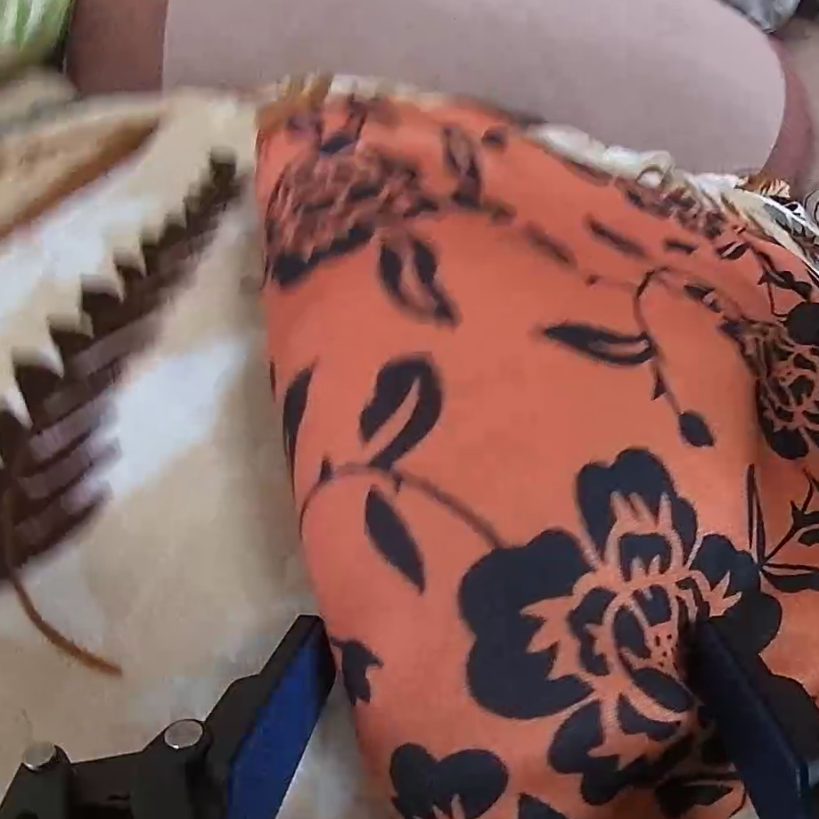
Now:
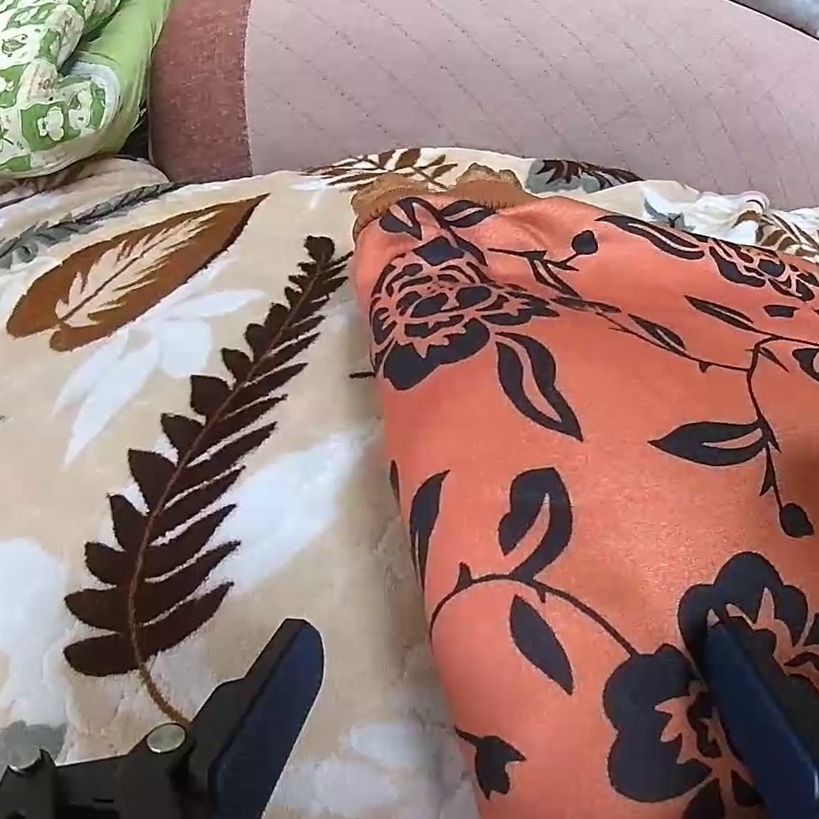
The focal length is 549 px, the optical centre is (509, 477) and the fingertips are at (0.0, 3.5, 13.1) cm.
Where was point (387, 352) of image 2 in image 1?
[276, 252]
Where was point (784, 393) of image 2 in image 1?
[672, 317]
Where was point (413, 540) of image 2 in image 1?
[285, 439]
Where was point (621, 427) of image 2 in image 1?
[501, 324]
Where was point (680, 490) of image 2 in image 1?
[556, 387]
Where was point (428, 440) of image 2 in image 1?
[303, 333]
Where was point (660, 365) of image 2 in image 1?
[549, 274]
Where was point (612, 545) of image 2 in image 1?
[479, 437]
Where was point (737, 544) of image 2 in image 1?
[611, 447]
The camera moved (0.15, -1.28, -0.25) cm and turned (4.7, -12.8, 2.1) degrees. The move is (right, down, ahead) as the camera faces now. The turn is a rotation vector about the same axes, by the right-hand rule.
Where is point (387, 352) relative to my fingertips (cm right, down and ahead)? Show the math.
Same point in image 1: (276, 252)
Lens distortion: too large to triangulate
Depth by eye ≈ 16.4 cm
Right of the camera ≈ -3.8 cm
Down from the camera ≈ -3.9 cm
From the fingertips = (right, down, depth) - fingertips = (-3.8, -3.9, 16.4) - (0.0, 3.5, 13.1) = (-3.8, -7.4, 3.3) cm
Between the fingers? no
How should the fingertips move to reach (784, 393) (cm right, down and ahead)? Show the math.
Same point in image 1: (672, 317)
Lens distortion: large, but it has little effect on this depth
Without the rotation = (672, 317) rotated by (-4.7, 12.8, -2.1) degrees = (806, 343)
Parallax in y = 343 - 393 = -50 px
Pixels from centre = 343 - 477 = -134 px
Depth = (focal length × move down - pixels from centre × move ahead) / parallax = (549 × (-1.28) - (-134) × (-0.25)) / (-50) = (-702.72 - 33.5) / (-50) = -736.22 / (-50) = 14.7 cm
Right of the camera ≈ 8.2 cm
Down from the camera ≈ -2.5 cm
From the fingertips = (right, down, depth) - fingertips = (8.2, -2.5, 14.7) - (0.0, 3.5, 13.1) = (8.2, -6.0, 1.6) cm
Between the fingers? no
